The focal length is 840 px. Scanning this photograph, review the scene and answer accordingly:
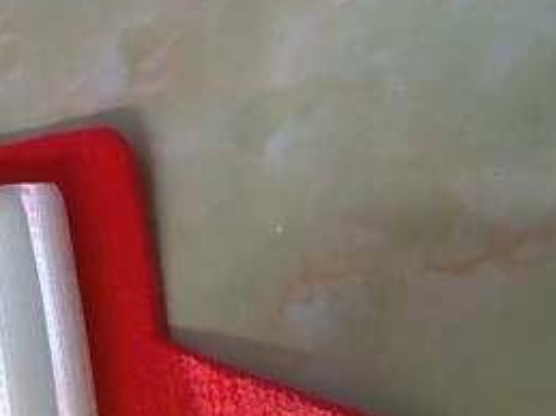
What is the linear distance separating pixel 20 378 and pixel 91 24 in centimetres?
5.0

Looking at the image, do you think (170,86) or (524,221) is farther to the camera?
(170,86)

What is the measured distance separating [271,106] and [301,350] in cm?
3.0

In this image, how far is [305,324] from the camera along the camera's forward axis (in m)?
0.100

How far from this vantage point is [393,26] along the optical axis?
0.091 m

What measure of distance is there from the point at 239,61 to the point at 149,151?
0.062 feet

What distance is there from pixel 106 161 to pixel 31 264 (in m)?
0.018

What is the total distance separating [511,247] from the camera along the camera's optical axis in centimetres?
8.5

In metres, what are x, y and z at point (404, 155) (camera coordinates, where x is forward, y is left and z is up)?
(0.091, -0.014, 0.006)

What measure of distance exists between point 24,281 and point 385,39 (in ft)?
0.193

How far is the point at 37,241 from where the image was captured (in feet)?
0.372

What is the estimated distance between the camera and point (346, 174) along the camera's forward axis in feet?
0.313

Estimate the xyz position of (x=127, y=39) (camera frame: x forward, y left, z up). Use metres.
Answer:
(0.113, 0.020, 0.023)

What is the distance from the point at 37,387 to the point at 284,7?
0.200 feet

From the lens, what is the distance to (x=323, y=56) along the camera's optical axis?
96 millimetres

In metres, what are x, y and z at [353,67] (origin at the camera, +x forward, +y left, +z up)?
(0.094, -0.008, 0.016)

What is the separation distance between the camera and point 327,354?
0.098 meters

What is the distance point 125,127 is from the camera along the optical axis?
0.114 meters

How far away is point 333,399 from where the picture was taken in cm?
9.8
